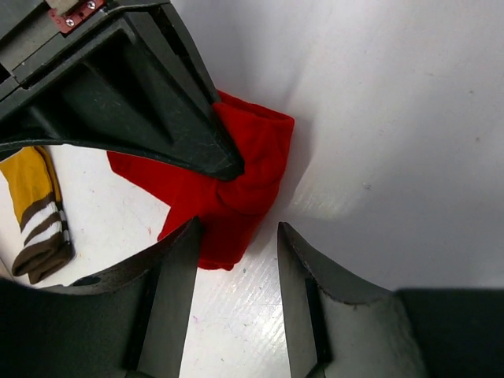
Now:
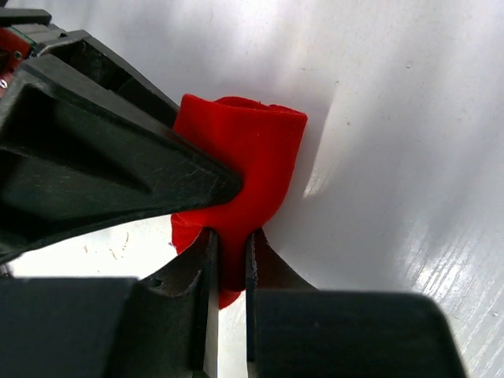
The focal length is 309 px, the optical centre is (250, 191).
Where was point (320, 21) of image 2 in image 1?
[466, 25]
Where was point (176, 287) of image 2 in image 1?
on the gripper
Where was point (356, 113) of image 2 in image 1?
[494, 130]
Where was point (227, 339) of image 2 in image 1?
on the gripper
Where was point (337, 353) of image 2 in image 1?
on the gripper
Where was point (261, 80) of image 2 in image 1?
[379, 83]
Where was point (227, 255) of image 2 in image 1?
on the gripper
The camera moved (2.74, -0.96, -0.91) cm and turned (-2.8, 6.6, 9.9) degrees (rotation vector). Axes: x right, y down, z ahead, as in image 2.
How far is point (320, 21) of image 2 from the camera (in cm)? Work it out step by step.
Same point in image 1: (466, 25)
Lens distortion: small
Without the rotation = (466, 25) rotated by (2.8, -6.6, -9.9) degrees = (391, -14)
Disparity in x = 391 - 320 = 71 px
Pixels from centre = 391 - 250 = 141 px
Depth = (focal length · move right - pixels from centre · move ahead) / disparity = (309 · 2.74 - 141 · (-0.91)) / 71 = (846.66 - (-128.31)) / 71 = 974.97 / 71 = 13.7 cm
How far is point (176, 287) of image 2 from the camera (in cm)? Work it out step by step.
Same point in image 1: it moves with the camera, so can't triangulate
Estimated depth ≈ 7.1 cm
